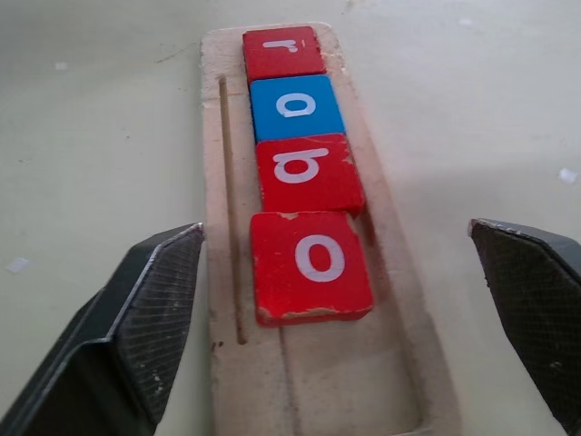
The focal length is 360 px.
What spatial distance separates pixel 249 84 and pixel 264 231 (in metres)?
0.07

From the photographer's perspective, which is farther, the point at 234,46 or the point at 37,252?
the point at 234,46

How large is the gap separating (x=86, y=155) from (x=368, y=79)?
0.12 metres

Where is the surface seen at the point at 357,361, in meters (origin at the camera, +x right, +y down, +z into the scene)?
(0.019, 0.039, 0.096)

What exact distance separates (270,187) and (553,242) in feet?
0.24

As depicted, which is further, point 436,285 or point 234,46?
point 234,46

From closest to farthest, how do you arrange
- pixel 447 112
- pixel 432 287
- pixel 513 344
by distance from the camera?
pixel 513 344 < pixel 432 287 < pixel 447 112

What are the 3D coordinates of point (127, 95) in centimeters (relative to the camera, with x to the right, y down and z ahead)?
(-6.5, -5.0, 14.6)

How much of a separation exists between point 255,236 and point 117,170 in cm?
6.3

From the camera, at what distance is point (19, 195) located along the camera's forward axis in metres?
0.12

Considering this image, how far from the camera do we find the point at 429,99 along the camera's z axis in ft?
0.49

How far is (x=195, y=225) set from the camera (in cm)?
9.8

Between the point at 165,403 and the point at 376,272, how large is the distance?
0.07 meters

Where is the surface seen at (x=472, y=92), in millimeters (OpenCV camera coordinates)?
(79, -53, 151)

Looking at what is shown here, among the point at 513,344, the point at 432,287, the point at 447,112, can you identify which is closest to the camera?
the point at 513,344

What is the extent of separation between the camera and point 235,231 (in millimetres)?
113

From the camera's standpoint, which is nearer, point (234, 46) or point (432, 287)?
point (432, 287)

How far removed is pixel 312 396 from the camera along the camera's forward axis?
9.2 centimetres

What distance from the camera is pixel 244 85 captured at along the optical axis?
143 millimetres

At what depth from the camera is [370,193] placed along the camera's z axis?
0.12m

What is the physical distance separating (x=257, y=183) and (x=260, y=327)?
0.155 ft

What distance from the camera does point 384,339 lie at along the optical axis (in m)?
0.10

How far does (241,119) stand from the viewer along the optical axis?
135mm
